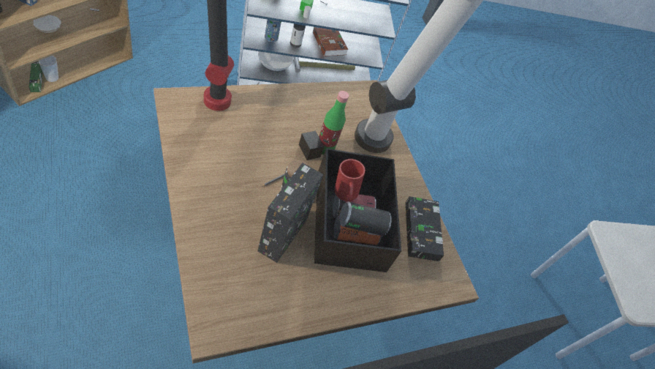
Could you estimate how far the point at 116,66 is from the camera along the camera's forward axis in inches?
102.60

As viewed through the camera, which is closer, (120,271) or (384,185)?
(384,185)

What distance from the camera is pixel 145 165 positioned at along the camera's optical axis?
229.9cm

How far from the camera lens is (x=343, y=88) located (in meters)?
1.766

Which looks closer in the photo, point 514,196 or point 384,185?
point 384,185

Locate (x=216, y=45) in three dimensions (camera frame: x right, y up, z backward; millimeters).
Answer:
(-306, 380, -1395)

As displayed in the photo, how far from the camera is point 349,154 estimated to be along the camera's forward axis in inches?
56.65

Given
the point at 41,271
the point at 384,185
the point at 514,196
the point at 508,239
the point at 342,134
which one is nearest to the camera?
the point at 384,185

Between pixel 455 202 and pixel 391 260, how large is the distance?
1.362 meters

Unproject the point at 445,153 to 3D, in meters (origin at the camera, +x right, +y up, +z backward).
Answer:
(0.645, 0.170, -2.778)

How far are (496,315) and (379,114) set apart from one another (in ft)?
4.029

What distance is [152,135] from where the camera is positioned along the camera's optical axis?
2.403 meters

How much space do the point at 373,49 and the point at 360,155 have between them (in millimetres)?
1271

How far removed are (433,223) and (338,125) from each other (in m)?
0.391

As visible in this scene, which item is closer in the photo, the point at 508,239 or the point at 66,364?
the point at 66,364

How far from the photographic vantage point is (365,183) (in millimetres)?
1534

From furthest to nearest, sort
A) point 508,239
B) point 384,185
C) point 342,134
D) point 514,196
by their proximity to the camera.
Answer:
1. point 514,196
2. point 508,239
3. point 342,134
4. point 384,185

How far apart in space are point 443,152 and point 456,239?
0.549 meters

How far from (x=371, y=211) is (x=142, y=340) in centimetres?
108.6

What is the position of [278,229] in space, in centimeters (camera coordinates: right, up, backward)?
(-11.7, -10.6, -120.2)

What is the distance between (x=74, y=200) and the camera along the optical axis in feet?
6.951

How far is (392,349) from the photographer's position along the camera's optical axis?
80.77 inches

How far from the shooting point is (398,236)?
4.290 feet
